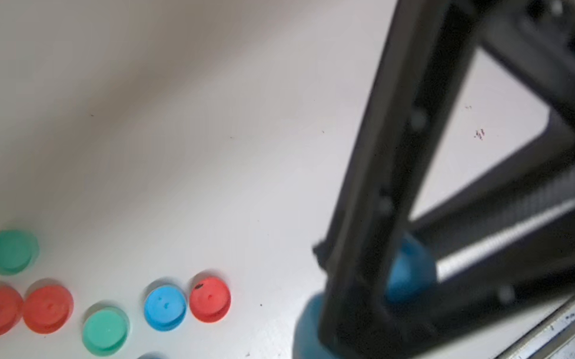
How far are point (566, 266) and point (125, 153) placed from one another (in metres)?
0.245

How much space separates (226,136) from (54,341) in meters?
0.160

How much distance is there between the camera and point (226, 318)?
0.263 metres

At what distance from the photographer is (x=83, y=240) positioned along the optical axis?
0.253m

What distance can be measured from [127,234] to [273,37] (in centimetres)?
15.7

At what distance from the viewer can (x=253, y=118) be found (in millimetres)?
269

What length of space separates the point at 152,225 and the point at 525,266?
0.743 ft

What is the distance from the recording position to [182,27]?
0.868 feet

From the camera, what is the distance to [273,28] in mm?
272

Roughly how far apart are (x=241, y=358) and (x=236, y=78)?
6.89 inches

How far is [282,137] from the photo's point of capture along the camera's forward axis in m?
0.271

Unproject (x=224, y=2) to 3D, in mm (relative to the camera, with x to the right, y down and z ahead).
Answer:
(-43, -115, 269)

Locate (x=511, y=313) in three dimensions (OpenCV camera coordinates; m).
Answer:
(0.046, 0.025, 0.080)

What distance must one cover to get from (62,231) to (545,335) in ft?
1.126

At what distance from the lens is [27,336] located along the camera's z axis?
0.248 meters

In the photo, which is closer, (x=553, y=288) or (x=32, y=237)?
(x=553, y=288)

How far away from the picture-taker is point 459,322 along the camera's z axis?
8.3 centimetres

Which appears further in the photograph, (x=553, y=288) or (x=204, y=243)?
(x=204, y=243)

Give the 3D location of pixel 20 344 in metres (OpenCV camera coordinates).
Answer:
(-0.163, 0.094, 0.247)

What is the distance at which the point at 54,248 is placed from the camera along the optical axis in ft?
0.824

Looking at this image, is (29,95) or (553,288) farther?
(29,95)
